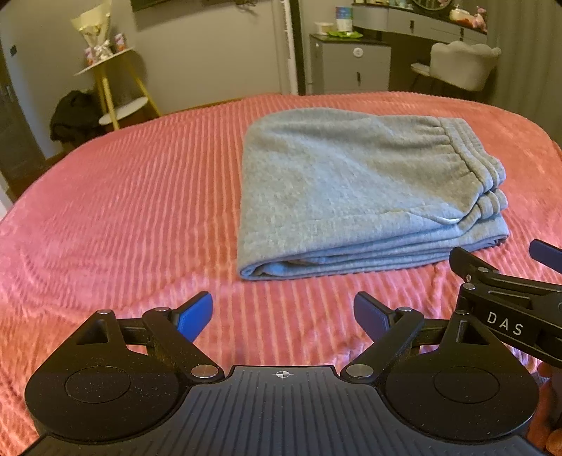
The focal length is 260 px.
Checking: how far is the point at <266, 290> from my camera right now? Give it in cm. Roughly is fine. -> 25
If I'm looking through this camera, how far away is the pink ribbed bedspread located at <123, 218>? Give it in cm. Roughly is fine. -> 34
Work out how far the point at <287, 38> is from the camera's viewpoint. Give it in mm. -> 1275
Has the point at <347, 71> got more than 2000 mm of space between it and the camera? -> No.
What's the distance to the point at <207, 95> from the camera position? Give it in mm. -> 1689
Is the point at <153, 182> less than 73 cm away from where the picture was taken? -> Yes.
